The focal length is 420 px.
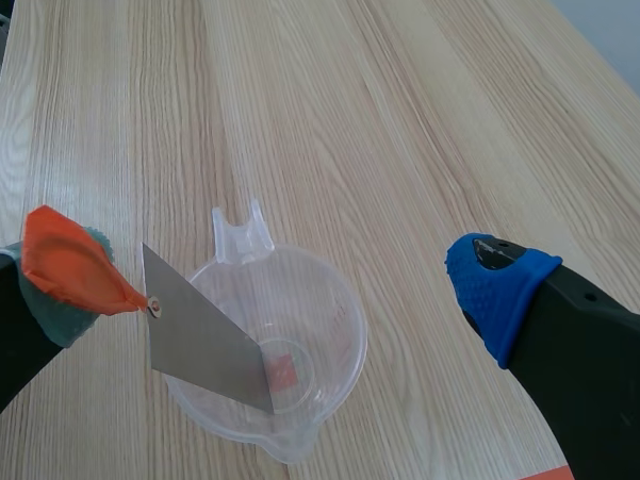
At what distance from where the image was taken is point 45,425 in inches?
9.82

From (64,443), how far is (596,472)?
0.277 metres

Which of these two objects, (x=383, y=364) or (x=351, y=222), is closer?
(x=383, y=364)

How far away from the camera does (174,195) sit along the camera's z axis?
33.3 cm

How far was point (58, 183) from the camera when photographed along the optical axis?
336 mm

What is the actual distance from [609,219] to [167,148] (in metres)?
0.369

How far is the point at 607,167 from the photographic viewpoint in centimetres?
35.5

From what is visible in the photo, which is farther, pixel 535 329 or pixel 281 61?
pixel 281 61

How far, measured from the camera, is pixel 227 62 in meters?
0.411

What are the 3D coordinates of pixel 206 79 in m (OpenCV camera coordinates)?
(-0.110, -0.155, 0.399)

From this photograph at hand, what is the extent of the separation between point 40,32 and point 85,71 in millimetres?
87

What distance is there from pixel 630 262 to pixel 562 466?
164 millimetres

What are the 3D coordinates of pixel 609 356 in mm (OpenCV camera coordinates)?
(46, 19, 66)

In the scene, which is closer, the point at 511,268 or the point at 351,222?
the point at 511,268

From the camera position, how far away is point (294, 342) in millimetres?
276

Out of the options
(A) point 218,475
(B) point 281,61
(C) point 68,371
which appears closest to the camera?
(A) point 218,475

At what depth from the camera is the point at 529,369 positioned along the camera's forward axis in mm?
88

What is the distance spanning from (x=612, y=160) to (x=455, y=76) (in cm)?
16.1

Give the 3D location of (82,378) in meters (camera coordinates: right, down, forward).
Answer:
(-0.151, 0.088, 0.263)

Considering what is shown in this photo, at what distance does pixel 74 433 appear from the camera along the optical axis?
0.812 ft

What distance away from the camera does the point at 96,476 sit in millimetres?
237

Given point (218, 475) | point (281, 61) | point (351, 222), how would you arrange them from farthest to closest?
point (281, 61)
point (351, 222)
point (218, 475)

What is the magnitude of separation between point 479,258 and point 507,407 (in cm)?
20.6
